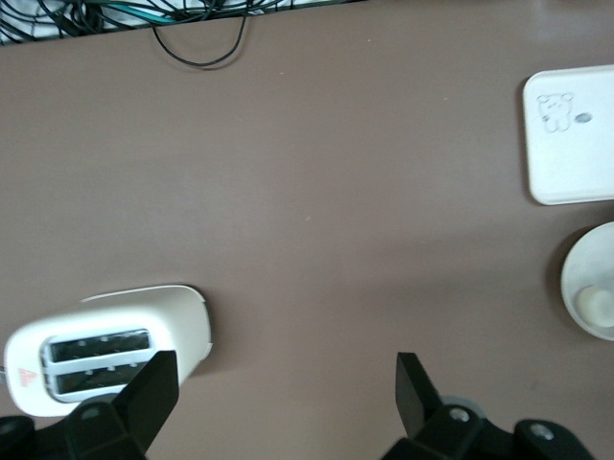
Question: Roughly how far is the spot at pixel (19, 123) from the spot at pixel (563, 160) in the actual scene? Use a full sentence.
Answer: Going straight from the spot at pixel (19, 123) to the spot at pixel (563, 160) covers 91.0 cm.

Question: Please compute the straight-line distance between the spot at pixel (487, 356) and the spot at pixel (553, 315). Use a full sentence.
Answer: The spot at pixel (487, 356) and the spot at pixel (553, 315) sit about 13.1 cm from each other.

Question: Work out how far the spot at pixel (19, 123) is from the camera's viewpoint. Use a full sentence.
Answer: From the lens, the spot at pixel (19, 123) is about 61.3 cm away.

